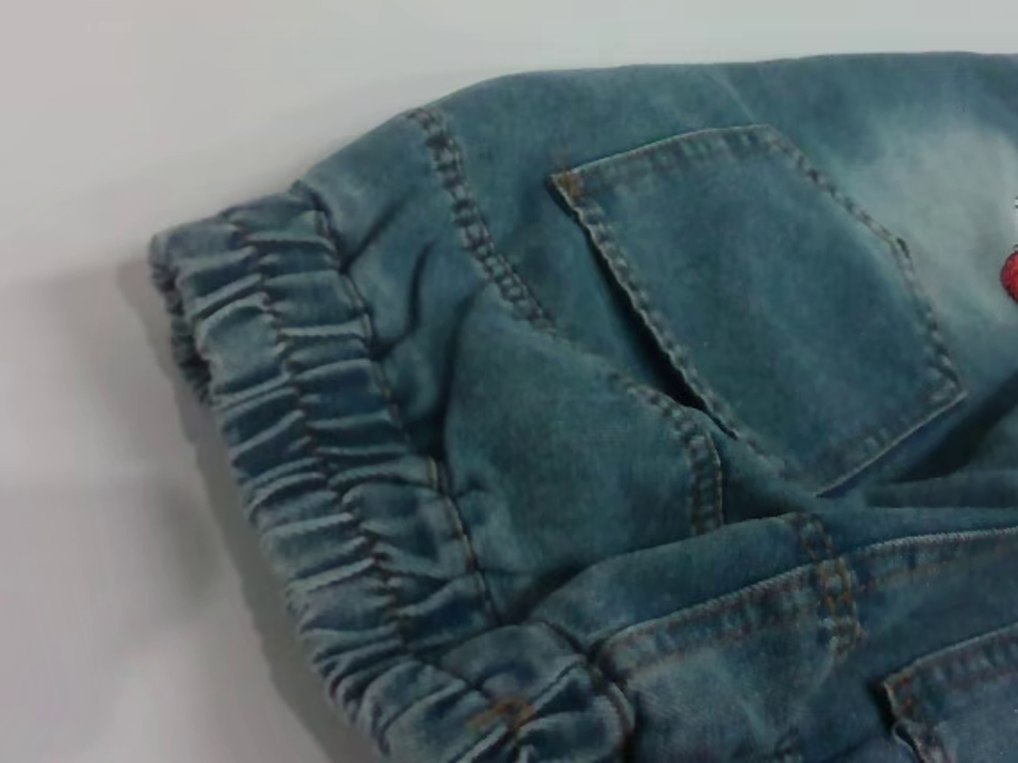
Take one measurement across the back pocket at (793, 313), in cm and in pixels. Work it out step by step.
Physical size ≈ 12.5 cm
Edge pixels: (675, 138), (885, 449)
Size in pixels = √((885 - 675)² + (449 - 138)²) = 375 px
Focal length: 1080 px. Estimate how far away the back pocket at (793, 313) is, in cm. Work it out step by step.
Depth = focal length × physical size / size in pixels = 1080 × 12.5 / 375 = 36.0 cm
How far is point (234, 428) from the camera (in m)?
0.249
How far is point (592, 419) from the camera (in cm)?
27.8
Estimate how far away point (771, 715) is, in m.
0.259
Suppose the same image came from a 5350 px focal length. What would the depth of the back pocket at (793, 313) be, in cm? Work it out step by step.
Depth = focal length × physical size / size in pixels = 5350 × 12.5 / 375 = 178.3 cm
